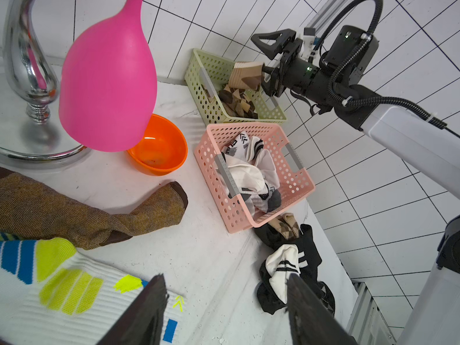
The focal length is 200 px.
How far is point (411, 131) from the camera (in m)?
0.293
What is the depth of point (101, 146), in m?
0.196
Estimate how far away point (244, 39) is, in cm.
55.4
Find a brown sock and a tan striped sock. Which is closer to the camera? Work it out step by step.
Brown sock: at (51, 204), depth: about 22.8 cm
Tan striped sock: at (246, 75), depth: about 53.2 cm
Comparison: 22.8 < 53.2
Closer: brown sock
